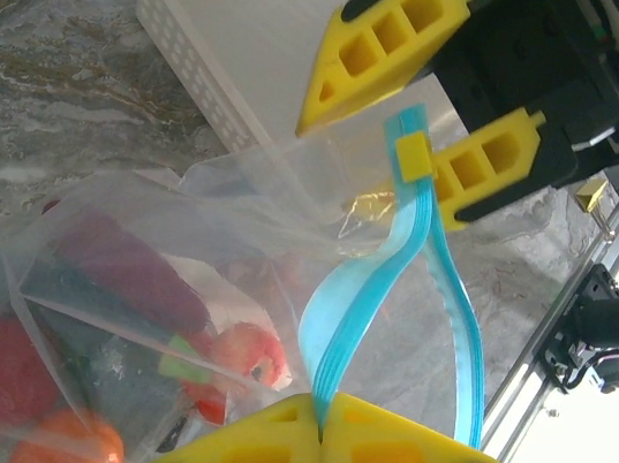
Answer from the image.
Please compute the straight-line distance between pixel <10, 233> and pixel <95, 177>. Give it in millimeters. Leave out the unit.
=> 70
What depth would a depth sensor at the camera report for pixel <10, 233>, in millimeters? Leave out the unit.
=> 321
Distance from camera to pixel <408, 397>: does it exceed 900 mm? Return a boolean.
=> False
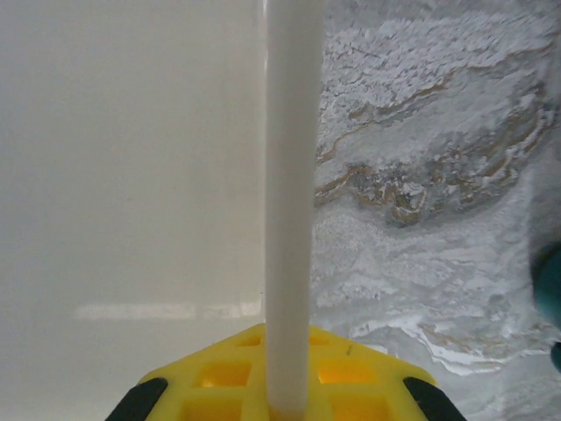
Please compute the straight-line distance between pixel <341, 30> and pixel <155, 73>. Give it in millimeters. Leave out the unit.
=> 78
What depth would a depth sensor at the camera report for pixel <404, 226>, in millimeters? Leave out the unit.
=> 181
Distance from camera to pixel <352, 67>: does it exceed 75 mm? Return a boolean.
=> True
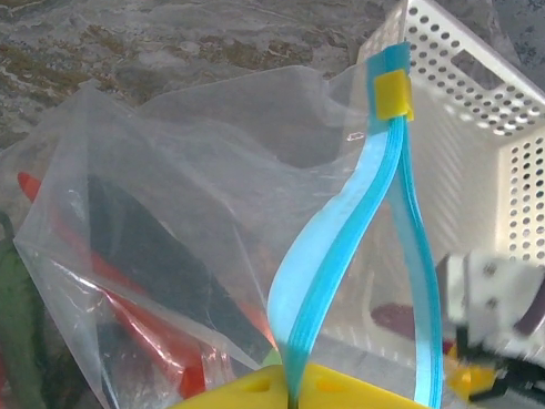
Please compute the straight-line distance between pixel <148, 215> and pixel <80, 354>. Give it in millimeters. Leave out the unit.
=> 104
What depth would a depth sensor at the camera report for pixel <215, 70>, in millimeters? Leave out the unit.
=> 389
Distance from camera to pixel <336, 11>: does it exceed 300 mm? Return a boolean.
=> True
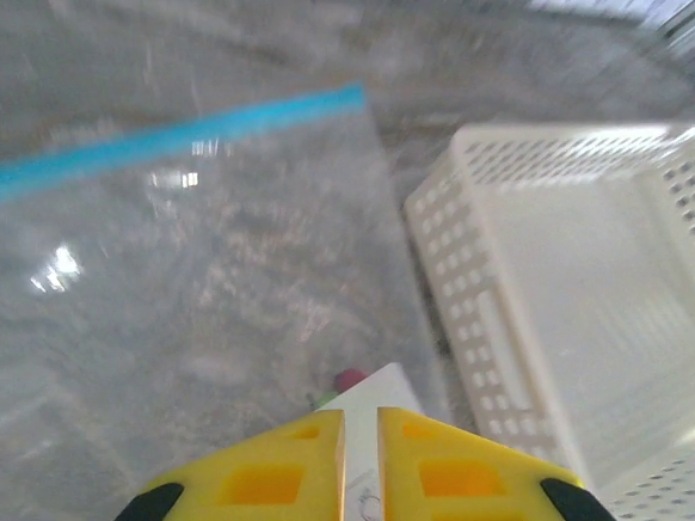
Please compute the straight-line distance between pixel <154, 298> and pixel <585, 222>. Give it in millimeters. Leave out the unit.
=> 362
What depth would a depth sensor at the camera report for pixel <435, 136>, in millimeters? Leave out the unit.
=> 379
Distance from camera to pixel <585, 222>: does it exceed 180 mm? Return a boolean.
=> True
